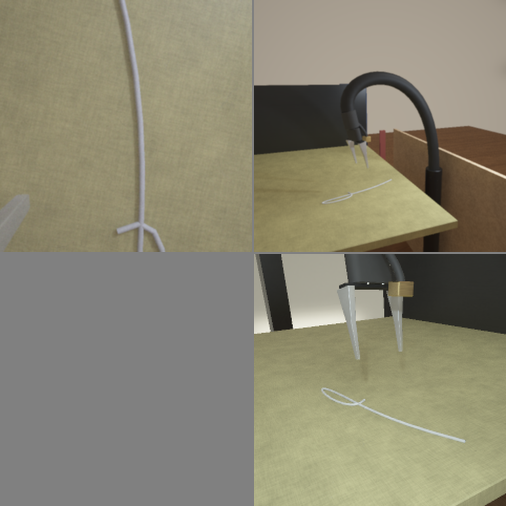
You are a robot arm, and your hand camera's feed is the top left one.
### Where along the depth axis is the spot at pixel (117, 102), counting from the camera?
Approximately 21.4 centimetres.

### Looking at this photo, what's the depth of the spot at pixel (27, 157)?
Approximately 20.9 centimetres.

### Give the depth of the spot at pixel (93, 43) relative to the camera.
Approximately 21.0 centimetres.

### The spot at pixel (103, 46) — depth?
Approximately 21.1 centimetres.

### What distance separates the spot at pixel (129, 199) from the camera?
Approximately 21.8 centimetres.

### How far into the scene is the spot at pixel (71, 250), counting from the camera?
Approximately 21.5 centimetres.

